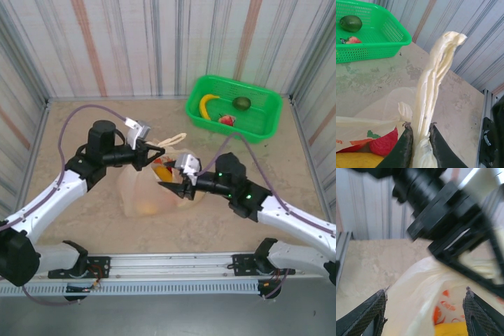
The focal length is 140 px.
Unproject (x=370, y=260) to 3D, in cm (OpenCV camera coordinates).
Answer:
(-18.5, 3.2, 52.6)

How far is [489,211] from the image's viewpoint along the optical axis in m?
0.767

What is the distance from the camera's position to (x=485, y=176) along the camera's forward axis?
116mm

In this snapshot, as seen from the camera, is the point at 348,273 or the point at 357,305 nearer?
the point at 357,305

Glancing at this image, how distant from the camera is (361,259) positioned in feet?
1.723

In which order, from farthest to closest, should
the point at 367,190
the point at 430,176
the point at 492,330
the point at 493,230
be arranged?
the point at 367,190 → the point at 430,176 → the point at 493,230 → the point at 492,330

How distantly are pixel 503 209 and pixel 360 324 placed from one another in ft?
2.709

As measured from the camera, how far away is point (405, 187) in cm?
17.1

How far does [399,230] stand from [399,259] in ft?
0.764

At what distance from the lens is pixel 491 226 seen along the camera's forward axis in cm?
11.5

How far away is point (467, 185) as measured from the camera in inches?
4.84

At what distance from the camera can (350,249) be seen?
1.849 ft

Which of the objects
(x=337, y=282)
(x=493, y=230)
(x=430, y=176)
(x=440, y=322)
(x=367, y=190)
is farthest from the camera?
(x=367, y=190)

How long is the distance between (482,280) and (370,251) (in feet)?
1.681

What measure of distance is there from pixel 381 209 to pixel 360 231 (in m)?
0.153

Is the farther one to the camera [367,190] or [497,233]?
[367,190]

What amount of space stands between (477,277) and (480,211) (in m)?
0.060

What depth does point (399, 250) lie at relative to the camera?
596mm

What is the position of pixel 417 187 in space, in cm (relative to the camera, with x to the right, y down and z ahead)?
(-0.3, -7.5, 16.0)

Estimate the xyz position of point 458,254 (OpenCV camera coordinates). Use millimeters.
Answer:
(40, 3, 140)

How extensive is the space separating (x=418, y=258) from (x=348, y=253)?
0.908ft

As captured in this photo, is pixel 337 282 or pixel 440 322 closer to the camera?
pixel 440 322

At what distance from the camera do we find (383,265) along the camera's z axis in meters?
0.512
